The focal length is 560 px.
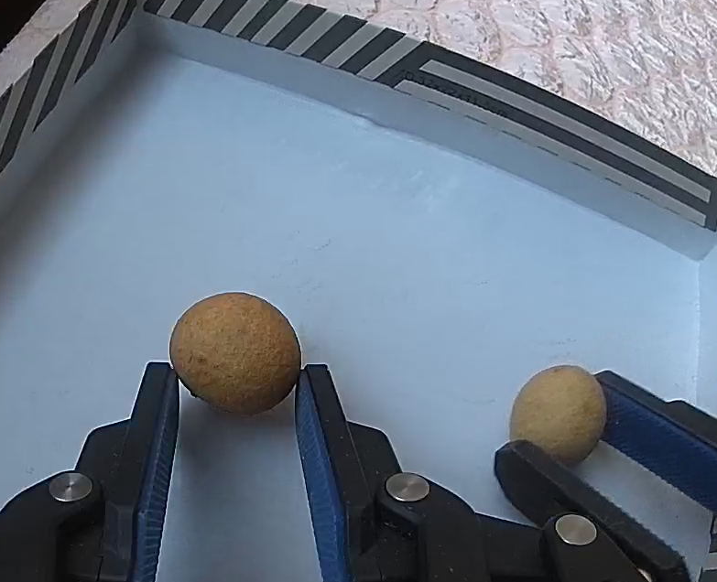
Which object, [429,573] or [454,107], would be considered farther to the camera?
[454,107]

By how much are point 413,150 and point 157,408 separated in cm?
11.9

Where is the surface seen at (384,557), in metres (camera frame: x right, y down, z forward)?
(0.005, 0.038, 0.075)

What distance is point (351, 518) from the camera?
0.079 metres

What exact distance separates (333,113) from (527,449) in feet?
0.394

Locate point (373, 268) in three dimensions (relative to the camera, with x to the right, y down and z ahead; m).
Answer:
(0.004, -0.006, 0.158)

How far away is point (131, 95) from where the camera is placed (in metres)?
0.167

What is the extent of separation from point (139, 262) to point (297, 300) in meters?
0.044

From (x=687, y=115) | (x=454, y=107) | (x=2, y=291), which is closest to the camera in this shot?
(x=2, y=291)

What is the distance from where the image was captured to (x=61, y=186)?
0.488 feet

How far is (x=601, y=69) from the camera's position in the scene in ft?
0.747

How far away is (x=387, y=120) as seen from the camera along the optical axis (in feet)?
0.591

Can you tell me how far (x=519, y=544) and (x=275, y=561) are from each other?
0.065 metres

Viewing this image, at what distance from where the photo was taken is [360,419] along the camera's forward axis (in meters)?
0.139

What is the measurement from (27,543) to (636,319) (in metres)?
0.174

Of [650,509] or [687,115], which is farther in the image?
[687,115]

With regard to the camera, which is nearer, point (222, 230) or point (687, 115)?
point (222, 230)

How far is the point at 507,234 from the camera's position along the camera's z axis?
0.566ft

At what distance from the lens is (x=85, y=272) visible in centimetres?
14.1

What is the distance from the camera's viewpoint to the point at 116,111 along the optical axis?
163 millimetres

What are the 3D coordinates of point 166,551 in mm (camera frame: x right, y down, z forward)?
(-42, 62, 116)

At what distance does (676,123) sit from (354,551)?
0.238 metres

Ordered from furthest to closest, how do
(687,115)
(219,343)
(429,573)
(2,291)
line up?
1. (687,115)
2. (2,291)
3. (219,343)
4. (429,573)
